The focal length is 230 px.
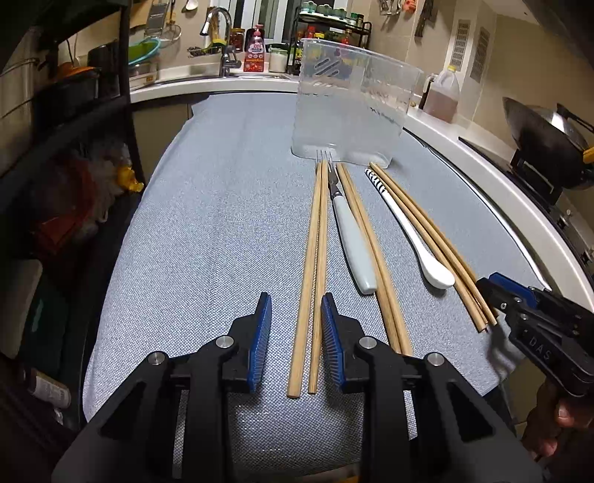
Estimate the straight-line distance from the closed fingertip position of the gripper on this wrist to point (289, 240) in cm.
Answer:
5.2

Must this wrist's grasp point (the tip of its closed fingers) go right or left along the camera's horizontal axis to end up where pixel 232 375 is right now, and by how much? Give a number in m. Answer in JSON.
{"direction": "left", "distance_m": 0.021}

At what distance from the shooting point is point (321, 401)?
3.64 inches

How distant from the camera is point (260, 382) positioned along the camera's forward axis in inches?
3.77

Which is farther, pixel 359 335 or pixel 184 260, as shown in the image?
pixel 184 260

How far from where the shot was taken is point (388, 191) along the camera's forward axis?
0.784ft

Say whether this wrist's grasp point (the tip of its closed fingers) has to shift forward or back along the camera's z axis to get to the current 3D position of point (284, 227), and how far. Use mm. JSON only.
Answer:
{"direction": "forward", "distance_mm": 48}

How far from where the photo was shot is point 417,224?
0.662 ft

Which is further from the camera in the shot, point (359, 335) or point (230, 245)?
point (230, 245)

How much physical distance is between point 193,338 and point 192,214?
0.353 feet

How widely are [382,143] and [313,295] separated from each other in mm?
243

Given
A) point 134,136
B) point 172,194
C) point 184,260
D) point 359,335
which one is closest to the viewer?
point 359,335

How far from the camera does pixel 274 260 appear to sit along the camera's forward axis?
15.4 centimetres

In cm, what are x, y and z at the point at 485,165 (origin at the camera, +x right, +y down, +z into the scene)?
(33.7, -13.7, 28.7)

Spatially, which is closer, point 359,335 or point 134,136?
point 359,335

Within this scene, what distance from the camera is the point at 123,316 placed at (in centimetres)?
10.3

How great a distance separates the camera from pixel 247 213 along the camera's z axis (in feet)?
0.606

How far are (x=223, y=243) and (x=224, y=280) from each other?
0.103 ft

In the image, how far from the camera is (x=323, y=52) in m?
0.182

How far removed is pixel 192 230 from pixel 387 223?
170mm

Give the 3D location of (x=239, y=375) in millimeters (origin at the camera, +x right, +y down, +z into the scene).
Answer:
(-19, 44, 64)

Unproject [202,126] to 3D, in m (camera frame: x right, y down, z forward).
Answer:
(-0.167, -0.202, 0.340)

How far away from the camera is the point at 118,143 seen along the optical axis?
1.836 ft

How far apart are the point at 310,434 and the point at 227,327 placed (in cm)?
7.2

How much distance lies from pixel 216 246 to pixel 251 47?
3.942ft

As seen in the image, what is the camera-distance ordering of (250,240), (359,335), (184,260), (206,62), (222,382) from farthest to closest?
(206,62)
(250,240)
(184,260)
(359,335)
(222,382)

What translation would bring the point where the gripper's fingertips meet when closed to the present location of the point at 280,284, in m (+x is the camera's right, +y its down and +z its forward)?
(-0.010, -0.008, 0.010)
